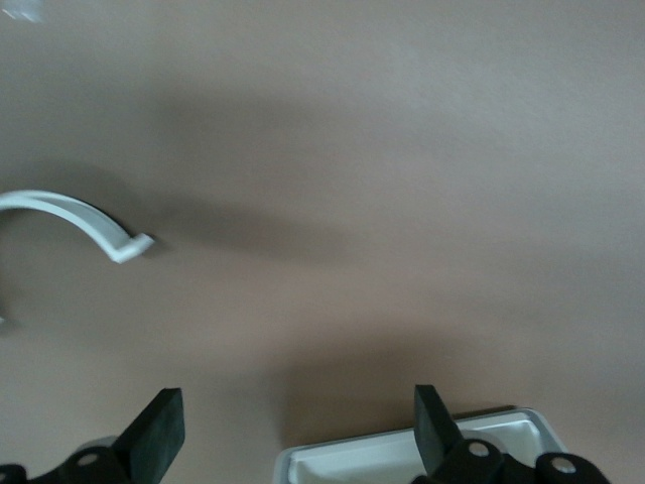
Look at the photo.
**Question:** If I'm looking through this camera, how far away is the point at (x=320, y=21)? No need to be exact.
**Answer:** Approximately 28 cm.

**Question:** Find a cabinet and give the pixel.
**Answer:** I don't see any cabinet in this image.

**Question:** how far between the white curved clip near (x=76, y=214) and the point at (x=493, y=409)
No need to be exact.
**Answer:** The distance is about 44 cm.

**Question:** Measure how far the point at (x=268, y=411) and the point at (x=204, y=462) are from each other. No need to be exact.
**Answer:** My estimate is 11 cm.

